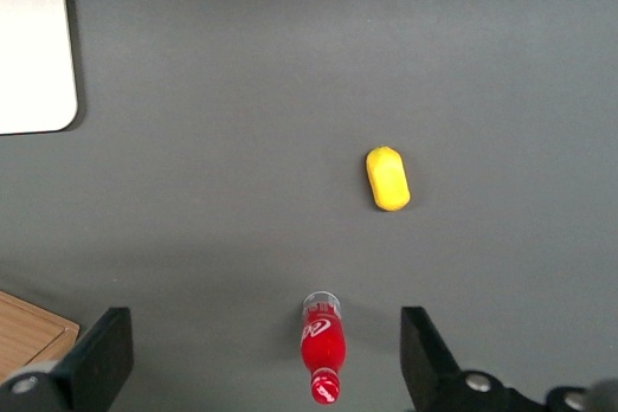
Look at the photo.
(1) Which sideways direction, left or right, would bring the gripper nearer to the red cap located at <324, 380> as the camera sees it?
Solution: Right
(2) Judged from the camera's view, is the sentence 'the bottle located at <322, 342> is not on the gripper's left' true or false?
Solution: True
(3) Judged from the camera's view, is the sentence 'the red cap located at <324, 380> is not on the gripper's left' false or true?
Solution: True
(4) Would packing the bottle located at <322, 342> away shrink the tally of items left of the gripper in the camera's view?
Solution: No
